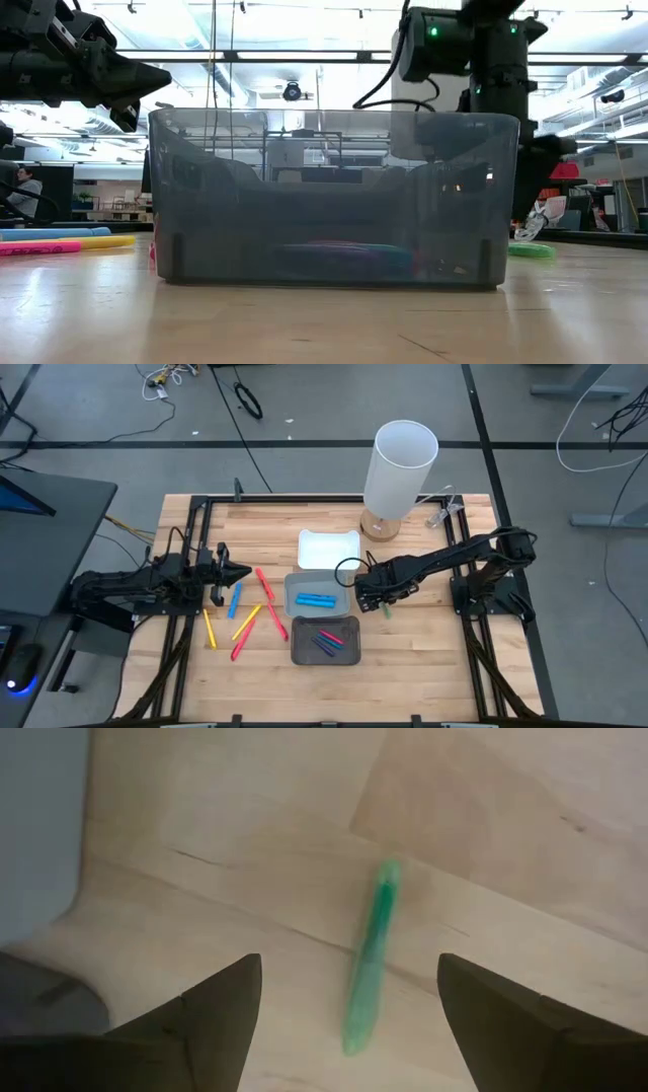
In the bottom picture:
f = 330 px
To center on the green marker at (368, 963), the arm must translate right.
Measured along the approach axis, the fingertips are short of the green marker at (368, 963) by 31 mm.
